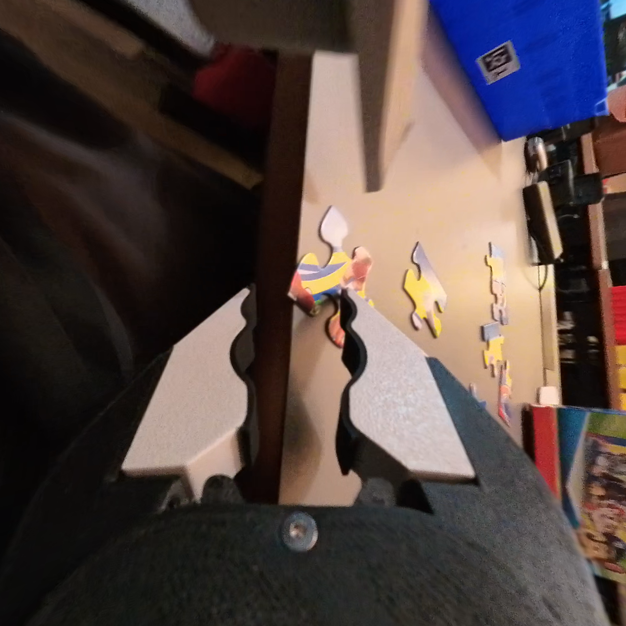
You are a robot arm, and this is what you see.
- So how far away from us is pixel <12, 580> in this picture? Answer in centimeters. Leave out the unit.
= 4.5
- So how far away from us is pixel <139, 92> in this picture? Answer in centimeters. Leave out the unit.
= 76.4
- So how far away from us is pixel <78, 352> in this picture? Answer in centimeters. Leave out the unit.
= 11.5
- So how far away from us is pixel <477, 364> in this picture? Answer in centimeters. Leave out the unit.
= 30.8
